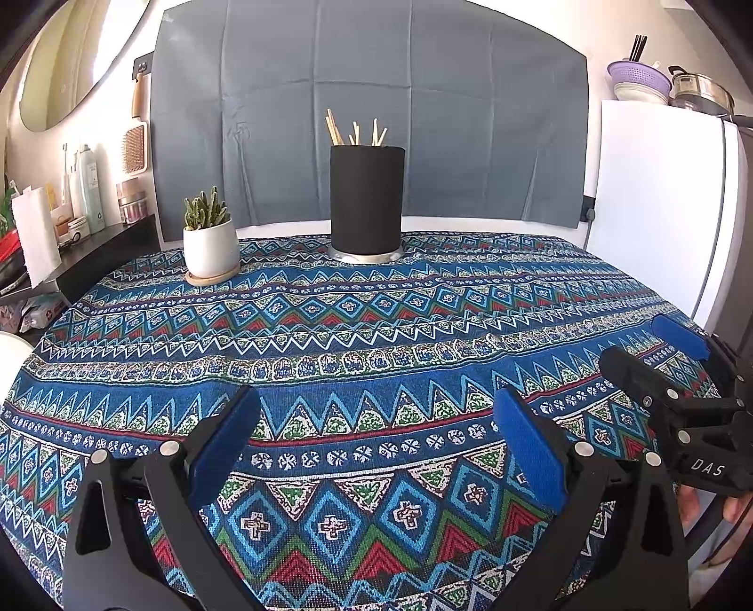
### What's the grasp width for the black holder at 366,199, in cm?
10.0 cm

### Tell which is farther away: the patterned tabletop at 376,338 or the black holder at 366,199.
the black holder

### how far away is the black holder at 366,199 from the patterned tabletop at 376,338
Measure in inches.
8.1 in

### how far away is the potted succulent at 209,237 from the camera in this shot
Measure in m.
0.306 m

